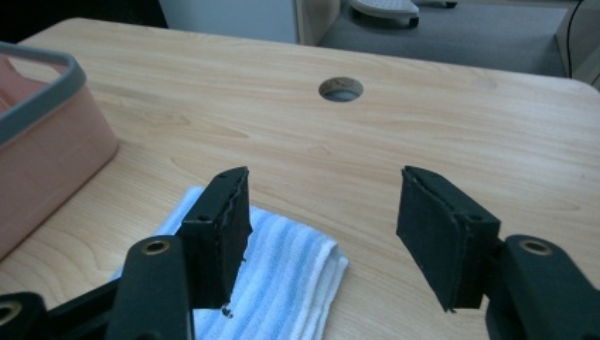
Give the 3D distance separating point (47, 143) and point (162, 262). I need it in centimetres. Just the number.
24.1
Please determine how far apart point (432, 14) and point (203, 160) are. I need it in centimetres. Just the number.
187.8
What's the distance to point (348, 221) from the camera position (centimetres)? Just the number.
22.9
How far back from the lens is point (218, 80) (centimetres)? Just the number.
37.8
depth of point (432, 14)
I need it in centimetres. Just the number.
172.5
